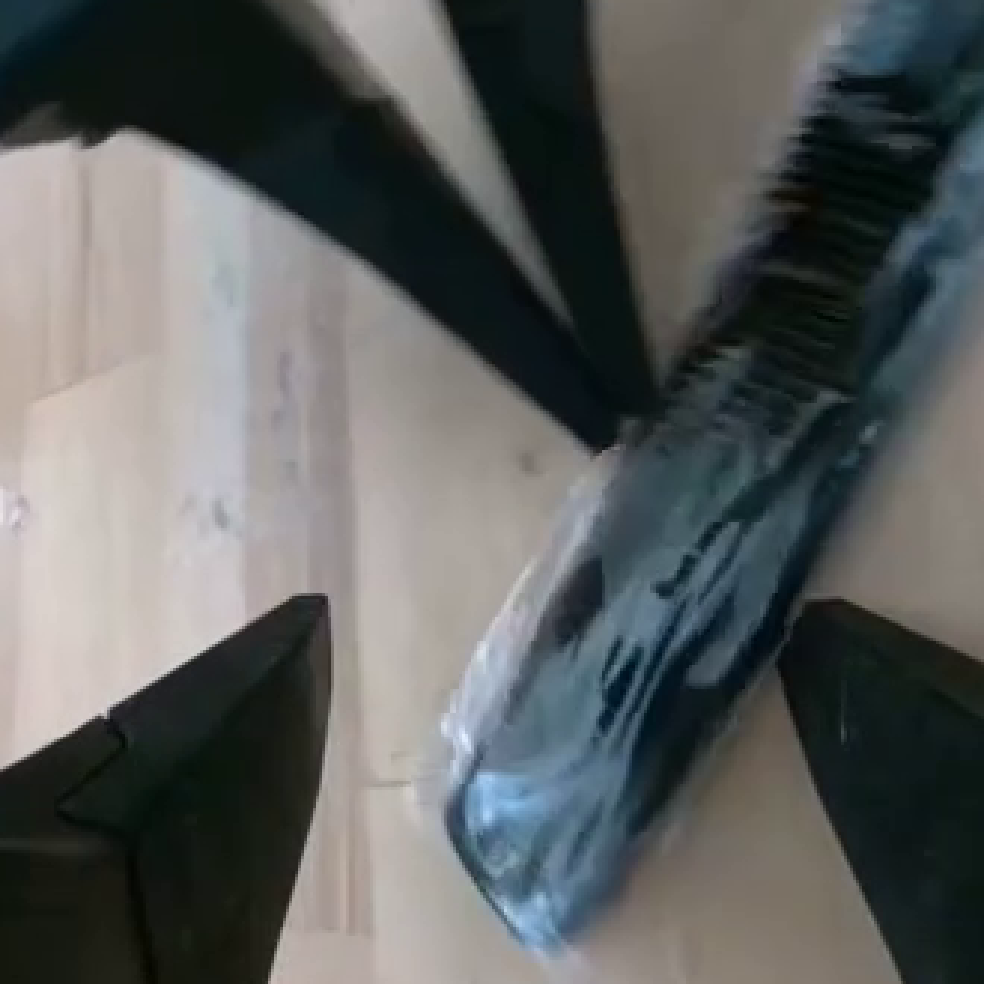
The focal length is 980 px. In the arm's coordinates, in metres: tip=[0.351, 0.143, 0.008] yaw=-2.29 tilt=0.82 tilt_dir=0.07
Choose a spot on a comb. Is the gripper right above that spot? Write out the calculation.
Comb: pixel (758, 493)
Spot straight below the gripper: (569, 636)
Gap right in the picture ≈ 0.023 m
Gap up in the picture ≈ 0.015 m
Picture right, in the arm's axes = (cos(yaw), sin(yaw)) = (cos(-2.29), sin(-2.29)) = (-0.659, -0.752)
Picture up, in the arm's axes = (-sin(yaw), cos(yaw)) = (0.752, -0.659)
Move = gap right × picture right + gap up × picture up = 0.023 × (-0.659, -0.752) + 0.015 × (0.752, -0.659) = (-0.004, -0.027) m
New position = tip + move = (0.351, 0.143) + (-0.004, -0.027) = (0.347, 0.116) m
Distance to move = √((-0.004)² + (-0.027)²) = 0.027 m
Lined up (within 0.02 m)? 0.027 ≥ 0.02, so no
